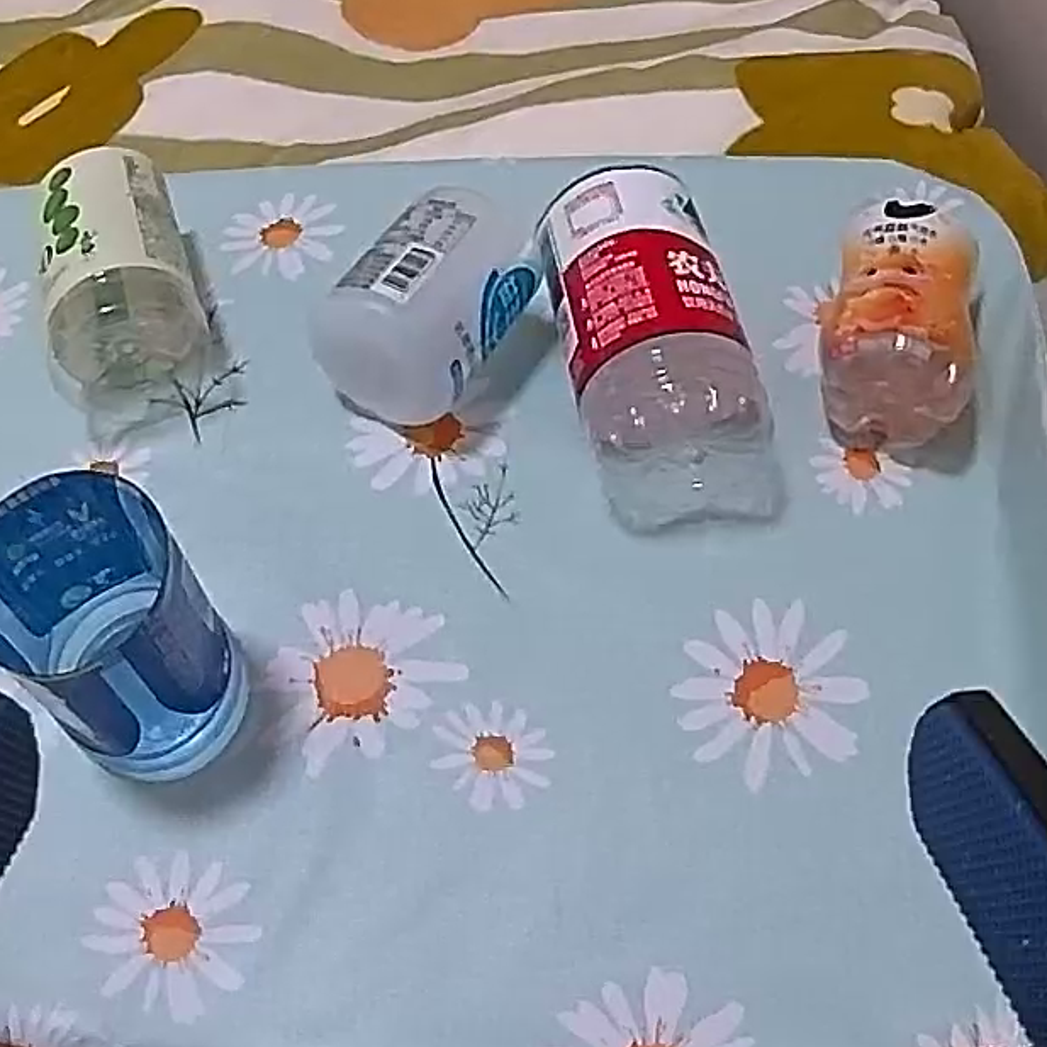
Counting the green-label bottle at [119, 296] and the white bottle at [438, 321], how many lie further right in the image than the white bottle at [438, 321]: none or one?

none

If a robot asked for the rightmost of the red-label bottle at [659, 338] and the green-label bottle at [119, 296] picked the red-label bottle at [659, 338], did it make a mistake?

no

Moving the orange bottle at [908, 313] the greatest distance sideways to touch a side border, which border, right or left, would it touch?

left

